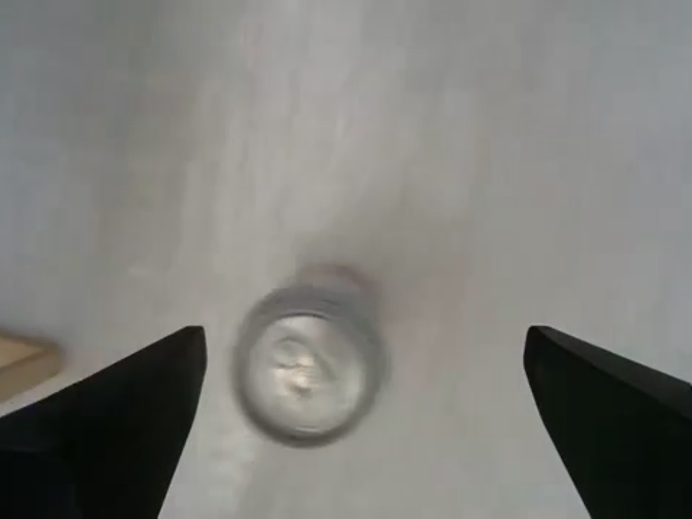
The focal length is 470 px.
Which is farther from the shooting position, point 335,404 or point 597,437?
point 335,404

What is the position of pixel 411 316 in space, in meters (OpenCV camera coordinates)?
(0.041, 0.036, 0.301)

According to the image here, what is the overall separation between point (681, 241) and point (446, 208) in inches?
5.55

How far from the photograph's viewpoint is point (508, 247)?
29.5cm

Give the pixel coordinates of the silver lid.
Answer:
[309, 362]

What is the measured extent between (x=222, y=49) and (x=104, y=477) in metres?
0.282

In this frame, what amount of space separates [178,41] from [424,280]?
21.8 centimetres

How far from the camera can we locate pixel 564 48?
28.3cm

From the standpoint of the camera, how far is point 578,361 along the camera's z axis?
87 millimetres

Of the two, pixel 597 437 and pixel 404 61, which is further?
pixel 404 61

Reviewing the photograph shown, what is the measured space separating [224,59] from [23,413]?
27.3 cm

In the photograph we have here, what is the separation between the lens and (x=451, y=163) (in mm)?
291

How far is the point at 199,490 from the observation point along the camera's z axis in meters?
0.317

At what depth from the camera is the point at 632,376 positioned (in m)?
0.080

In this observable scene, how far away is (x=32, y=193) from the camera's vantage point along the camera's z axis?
11.90 inches

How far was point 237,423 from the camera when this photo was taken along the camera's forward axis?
1.022ft

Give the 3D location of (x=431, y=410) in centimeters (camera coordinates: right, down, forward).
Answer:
(5.5, 9.8, 30.6)
